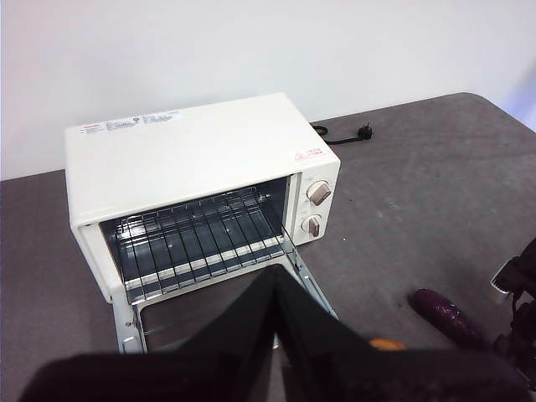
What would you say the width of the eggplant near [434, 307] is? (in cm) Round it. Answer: 4 cm.
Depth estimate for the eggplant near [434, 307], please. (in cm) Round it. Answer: 59 cm.
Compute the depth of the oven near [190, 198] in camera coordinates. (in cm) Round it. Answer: 48 cm.
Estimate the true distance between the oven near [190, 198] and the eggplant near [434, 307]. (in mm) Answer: 407 mm.
